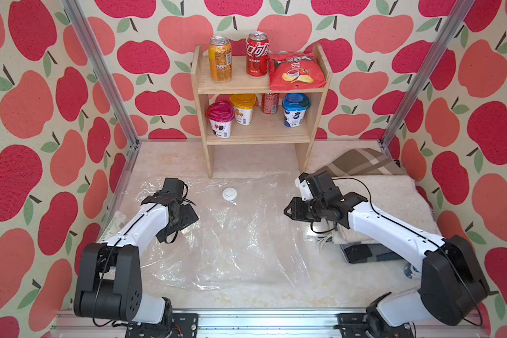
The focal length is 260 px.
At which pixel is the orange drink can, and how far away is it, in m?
(220, 47), 0.714 m
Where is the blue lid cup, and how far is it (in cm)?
(295, 106), 91.4 cm
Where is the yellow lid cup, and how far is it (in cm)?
(243, 105), 92.4 cm
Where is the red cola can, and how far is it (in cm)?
(257, 45), 73.1 cm
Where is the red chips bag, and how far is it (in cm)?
(287, 72), 76.2 cm
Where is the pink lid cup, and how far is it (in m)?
(220, 114), 0.876 m
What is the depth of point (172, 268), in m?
0.848
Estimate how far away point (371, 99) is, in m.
1.111
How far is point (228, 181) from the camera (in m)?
1.098
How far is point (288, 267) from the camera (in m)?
0.779
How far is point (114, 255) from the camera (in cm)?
47.4
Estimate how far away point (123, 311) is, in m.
0.431
